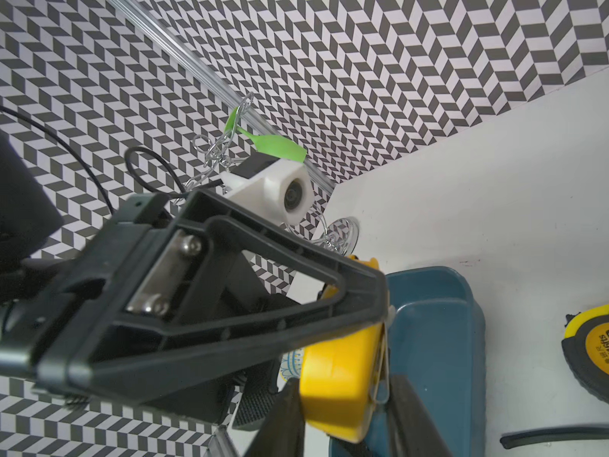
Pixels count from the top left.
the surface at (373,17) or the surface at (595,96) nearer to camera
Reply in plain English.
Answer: That would be the surface at (595,96).
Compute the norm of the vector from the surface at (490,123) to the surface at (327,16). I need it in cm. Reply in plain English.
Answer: I'd say 34.1 centimetres.
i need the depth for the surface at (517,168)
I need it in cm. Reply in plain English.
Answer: Close to 35.0 centimetres.
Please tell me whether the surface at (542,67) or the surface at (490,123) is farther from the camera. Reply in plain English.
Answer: It's the surface at (490,123).
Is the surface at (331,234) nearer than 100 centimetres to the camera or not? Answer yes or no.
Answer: Yes
